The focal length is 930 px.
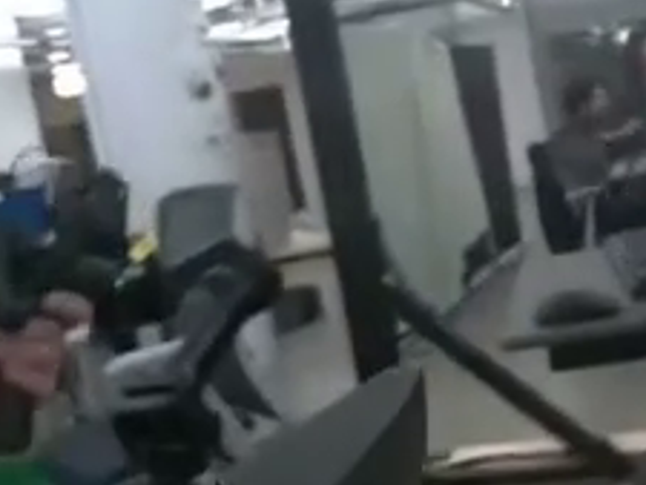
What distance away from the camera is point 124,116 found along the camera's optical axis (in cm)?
407.3

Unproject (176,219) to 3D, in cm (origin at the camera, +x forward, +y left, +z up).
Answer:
(251.0, 35.1, 5.8)

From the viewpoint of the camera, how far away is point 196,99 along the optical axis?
4131 millimetres

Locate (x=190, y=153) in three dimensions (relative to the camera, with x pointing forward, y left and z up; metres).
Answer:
(4.144, 0.523, 0.374)

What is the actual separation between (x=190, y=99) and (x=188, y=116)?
0.073 metres

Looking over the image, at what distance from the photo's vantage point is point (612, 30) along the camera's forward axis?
15.284 feet

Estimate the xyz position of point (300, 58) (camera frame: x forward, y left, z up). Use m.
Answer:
(0.851, 0.016, 0.162)

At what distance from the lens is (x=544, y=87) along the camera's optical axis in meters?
4.833

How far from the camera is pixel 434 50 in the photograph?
4895 mm

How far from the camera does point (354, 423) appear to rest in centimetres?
9.1

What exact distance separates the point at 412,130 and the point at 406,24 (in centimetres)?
54.9

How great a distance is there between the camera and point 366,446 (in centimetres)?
8.4

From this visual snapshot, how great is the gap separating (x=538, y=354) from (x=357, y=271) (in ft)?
1.474

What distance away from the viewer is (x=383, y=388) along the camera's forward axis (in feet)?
0.330

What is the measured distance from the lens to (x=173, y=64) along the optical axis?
4.099 m
